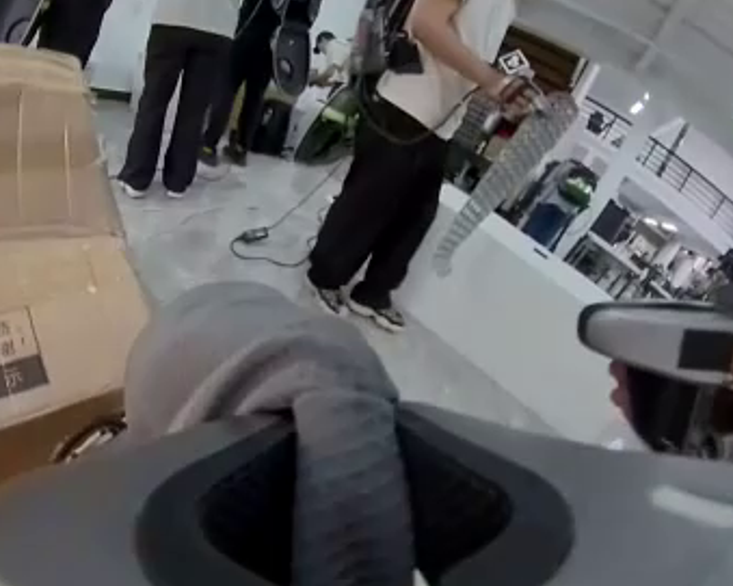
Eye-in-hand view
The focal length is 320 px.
### Seen from the camera, which is farther off, the point at x=461, y=310 or the point at x=550, y=288?
The point at x=461, y=310.

### Next, the distance between the point at x=340, y=223 and the point at x=435, y=277. Use meters.
0.58 m.

### Estimate the distance from the camera to the point at x=435, y=277. Use meters.
1.52 m.

### Is the point at x=206, y=55 nearer to the point the photo was taken from than the point at x=500, y=94? (Y/N)
N.

### Where along the depth axis is the point at x=545, y=329, counting from the camera in meters?
1.33 m.

### Compute the depth of the point at x=340, y=223 in camera coordinates. Use meters.
1.17 m.

### Estimate how far the point at x=545, y=329 lies from the point at x=206, y=55 in the physical scene. Use meters.
1.85 m.

